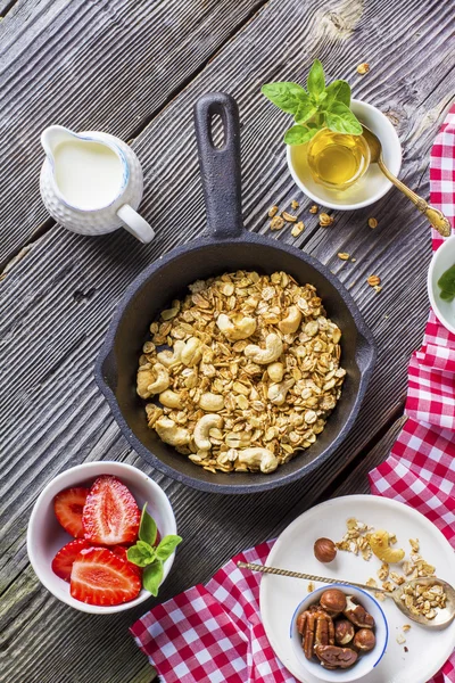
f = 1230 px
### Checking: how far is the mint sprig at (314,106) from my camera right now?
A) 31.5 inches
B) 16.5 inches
A

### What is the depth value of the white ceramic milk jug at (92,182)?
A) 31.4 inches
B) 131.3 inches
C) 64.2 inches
A

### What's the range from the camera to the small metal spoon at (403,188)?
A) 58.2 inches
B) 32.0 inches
B

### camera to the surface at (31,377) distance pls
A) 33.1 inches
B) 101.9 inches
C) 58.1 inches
A

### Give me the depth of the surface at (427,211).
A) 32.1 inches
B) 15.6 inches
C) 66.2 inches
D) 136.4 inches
A

